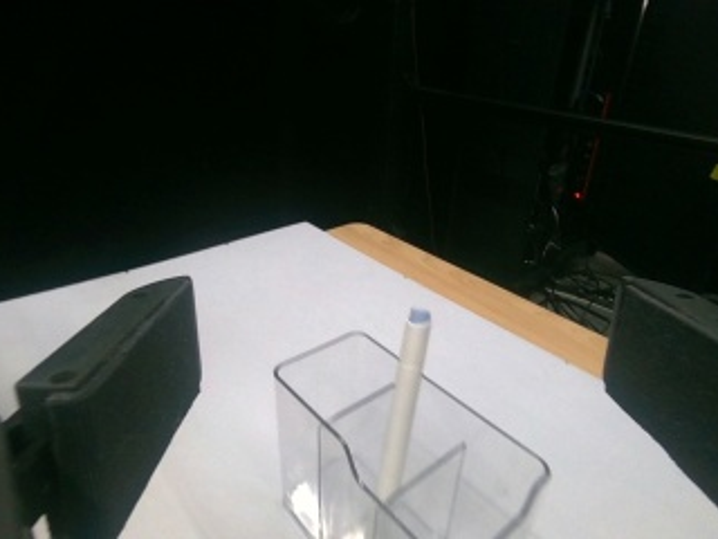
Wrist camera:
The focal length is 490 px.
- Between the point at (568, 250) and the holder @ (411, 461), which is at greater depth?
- The point at (568, 250)
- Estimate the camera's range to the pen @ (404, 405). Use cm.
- Approx. 25.3 cm
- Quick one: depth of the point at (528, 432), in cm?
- Approx. 36.6 cm
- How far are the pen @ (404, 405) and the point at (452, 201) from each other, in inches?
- Approx. 64.5 in
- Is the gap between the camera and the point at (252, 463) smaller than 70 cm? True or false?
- True
